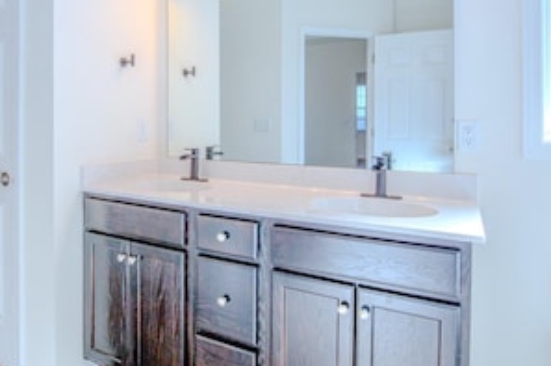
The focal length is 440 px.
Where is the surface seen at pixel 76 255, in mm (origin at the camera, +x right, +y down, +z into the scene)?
(-952, 336, 2044)

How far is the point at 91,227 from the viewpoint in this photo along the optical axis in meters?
2.01

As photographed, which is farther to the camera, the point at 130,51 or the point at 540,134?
the point at 130,51

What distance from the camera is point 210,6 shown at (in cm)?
233

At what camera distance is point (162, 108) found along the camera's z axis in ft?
8.17

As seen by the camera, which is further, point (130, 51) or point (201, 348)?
point (130, 51)

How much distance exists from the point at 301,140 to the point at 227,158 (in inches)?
17.0

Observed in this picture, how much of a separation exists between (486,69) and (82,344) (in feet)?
7.01

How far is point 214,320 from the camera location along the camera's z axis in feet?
5.85

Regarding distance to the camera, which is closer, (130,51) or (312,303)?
(312,303)

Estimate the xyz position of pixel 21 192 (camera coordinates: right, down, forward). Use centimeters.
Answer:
(-121, 4, 196)

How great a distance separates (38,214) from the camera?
1.93 m

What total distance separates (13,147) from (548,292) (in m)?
2.28

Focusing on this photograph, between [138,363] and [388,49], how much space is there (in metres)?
1.74

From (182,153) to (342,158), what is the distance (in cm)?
90

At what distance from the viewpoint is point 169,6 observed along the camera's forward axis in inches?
93.7

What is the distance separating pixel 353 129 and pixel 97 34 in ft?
4.29

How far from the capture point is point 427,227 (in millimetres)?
1439

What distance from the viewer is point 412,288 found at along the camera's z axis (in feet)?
4.87

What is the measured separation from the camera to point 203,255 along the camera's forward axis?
1.77 meters

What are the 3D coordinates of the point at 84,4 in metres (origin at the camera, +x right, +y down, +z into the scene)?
(-0.91, -0.85, 1.90)
